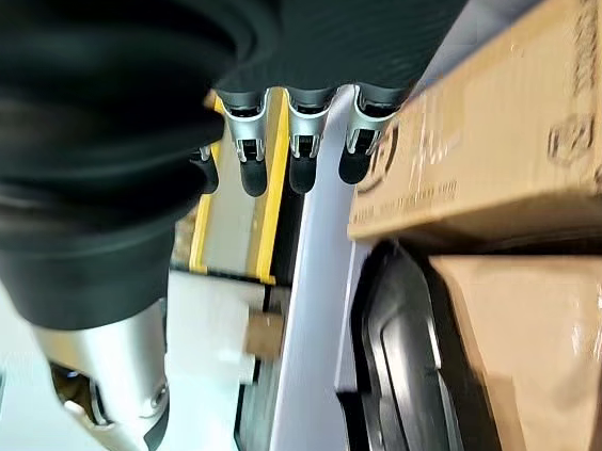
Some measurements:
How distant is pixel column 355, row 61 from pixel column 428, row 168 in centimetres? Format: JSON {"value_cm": 24.2}
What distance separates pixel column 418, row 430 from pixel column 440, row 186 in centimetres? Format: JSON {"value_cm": 21.3}
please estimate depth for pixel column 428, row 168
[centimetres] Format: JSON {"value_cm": 30.1}
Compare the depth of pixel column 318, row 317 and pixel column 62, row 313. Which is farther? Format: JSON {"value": "pixel column 318, row 317"}
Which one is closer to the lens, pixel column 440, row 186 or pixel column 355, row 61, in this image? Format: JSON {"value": "pixel column 355, row 61"}
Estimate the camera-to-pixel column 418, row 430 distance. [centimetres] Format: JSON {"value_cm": 28.8}
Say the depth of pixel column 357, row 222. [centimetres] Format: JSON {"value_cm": 40.6}
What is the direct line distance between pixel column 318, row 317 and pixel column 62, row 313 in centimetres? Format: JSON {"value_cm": 42.9}
